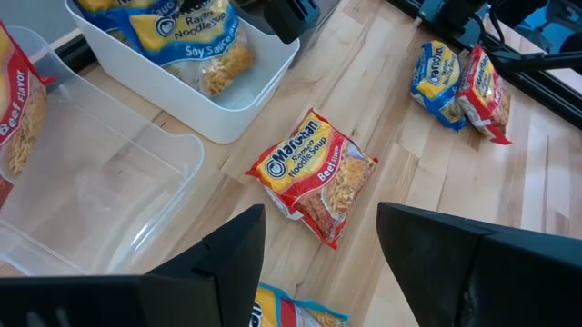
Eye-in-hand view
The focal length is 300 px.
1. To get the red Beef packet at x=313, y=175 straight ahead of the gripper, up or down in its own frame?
down
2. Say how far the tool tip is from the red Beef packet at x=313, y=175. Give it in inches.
8.3 in
